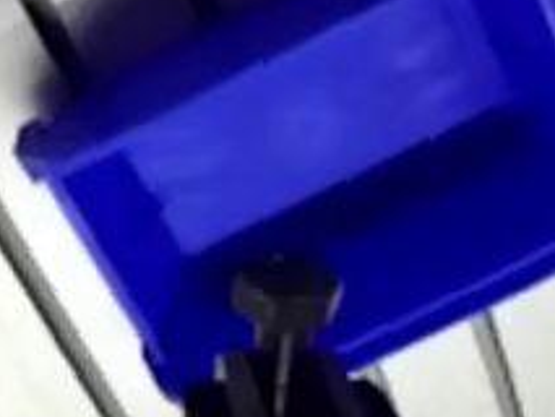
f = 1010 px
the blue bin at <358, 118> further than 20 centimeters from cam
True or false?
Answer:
true
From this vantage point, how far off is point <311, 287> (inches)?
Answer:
6.6 inches
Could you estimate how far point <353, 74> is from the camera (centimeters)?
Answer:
34.8 centimeters
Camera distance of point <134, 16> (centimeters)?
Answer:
33.1 centimeters
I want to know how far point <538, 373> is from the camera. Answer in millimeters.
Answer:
408 millimeters
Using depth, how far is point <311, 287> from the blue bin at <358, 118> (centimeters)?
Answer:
19.3 centimeters
